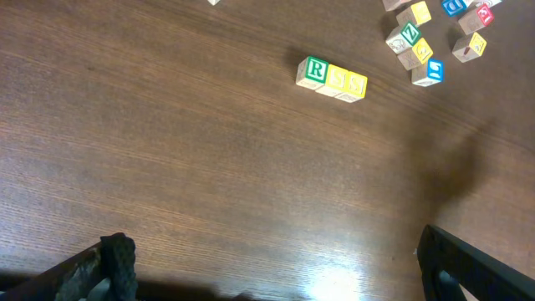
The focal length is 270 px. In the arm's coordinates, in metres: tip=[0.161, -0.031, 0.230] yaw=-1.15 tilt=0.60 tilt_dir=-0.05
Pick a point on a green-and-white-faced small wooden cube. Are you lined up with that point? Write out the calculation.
Green-and-white-faced small wooden cube: at (313, 69)
Spot straight below the gripper: (206, 191)
Gap right in the image ≈ 0.129 m
Gap up in the image ≈ 0.156 m
Image right, in the arm's axes = (cos(yaw), sin(yaw)) = (cos(-1.15), sin(-1.15)) = (0.408, -0.913)
Image up, in the arm's axes = (-sin(yaw), cos(yaw)) = (0.913, 0.408)
Move = gap right × image right + gap up × image up = 0.129 × (0.408, -0.913) + 0.156 × (0.913, 0.408) = (0.195, -0.054) m
New position = tip + move = (0.161, -0.031) + (0.195, -0.054) = (0.356, -0.085) m
Distance to move = √(0.195² + (-0.054)²) = 0.202 m
Lined up (within 0.02 m)? 0.202 ≥ 0.02, so no
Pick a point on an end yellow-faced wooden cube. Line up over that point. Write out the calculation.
End yellow-faced wooden cube: at (357, 85)
Spot straight below the gripper: (206, 191)
Gap right in the image ≈ 0.194 m
Gap up in the image ≈ 0.142 m
Image right, in the arm's axes = (cos(yaw), sin(yaw)) = (cos(-1.15), sin(-1.15)) = (0.408, -0.913)
Image up, in the arm's axes = (-sin(yaw), cos(yaw)) = (0.913, 0.408)
Move = gap right × image right + gap up × image up = 0.194 × (0.408, -0.913) + 0.142 × (0.913, 0.408) = (0.209, -0.119) m
New position = tip + move = (0.161, -0.031) + (0.209, -0.119) = (0.370, -0.150) m
Distance to move = √(0.209² + (-0.119)²) = 0.241 m
Lined up already (within 0.02 m)? 0.241 ≥ 0.02, so no
